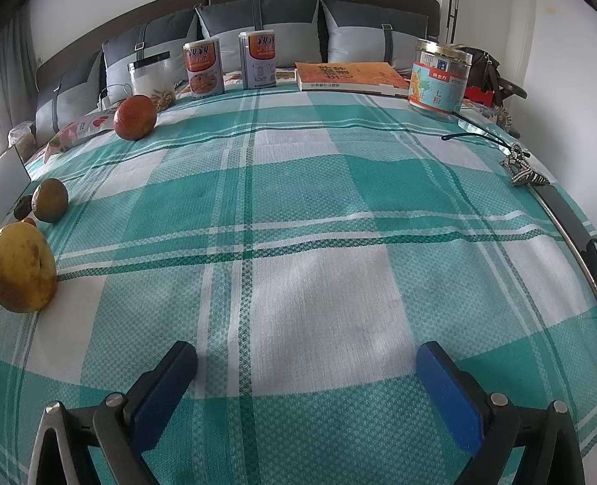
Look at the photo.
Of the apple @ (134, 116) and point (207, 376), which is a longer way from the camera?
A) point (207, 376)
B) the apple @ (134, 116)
B) the apple @ (134, 116)
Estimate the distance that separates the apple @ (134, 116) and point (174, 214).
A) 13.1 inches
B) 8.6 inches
B) 8.6 inches
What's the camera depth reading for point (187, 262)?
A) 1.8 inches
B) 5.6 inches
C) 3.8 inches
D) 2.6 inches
B) 5.6 inches
